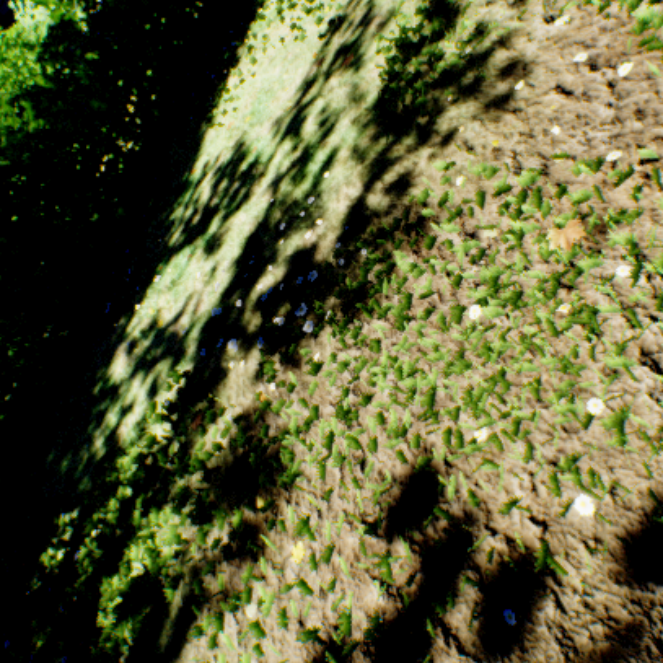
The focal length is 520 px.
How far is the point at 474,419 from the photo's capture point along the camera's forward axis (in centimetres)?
256

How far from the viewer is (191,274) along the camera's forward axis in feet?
17.5

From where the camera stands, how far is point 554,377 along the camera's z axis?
7.71ft

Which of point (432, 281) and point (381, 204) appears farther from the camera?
point (381, 204)

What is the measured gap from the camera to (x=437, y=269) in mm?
3041

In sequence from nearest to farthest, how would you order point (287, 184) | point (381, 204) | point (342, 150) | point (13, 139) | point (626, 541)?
point (626, 541), point (381, 204), point (342, 150), point (287, 184), point (13, 139)

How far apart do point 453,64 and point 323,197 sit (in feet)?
4.69

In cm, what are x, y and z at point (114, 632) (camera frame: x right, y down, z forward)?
(-147, 202, 379)

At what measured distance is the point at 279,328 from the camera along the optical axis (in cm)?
387

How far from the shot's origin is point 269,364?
373cm

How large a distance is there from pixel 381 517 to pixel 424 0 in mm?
4163

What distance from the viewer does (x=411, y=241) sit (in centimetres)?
320

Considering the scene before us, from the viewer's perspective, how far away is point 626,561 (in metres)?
1.98

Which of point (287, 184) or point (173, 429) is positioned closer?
point (173, 429)

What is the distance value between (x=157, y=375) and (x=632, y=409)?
4055 mm

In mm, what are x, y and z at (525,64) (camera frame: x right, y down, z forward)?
(1287, -1778, 3274)

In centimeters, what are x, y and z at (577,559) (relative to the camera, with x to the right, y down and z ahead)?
(95, 87, 209)

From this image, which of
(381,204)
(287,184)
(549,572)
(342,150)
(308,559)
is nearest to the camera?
(549,572)

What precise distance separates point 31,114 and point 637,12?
6.68 m

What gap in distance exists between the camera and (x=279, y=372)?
371cm

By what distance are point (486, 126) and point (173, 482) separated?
11.2 feet

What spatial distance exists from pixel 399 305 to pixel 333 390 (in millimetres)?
680
